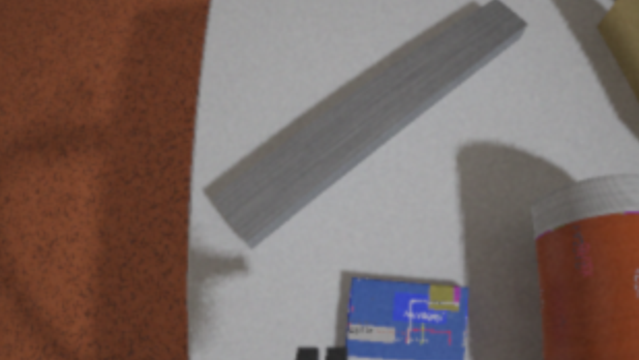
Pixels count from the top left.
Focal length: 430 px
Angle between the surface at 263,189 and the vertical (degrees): 90 deg
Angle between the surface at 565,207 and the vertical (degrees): 28 deg
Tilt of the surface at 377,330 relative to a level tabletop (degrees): 0 deg
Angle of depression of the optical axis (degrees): 68 deg
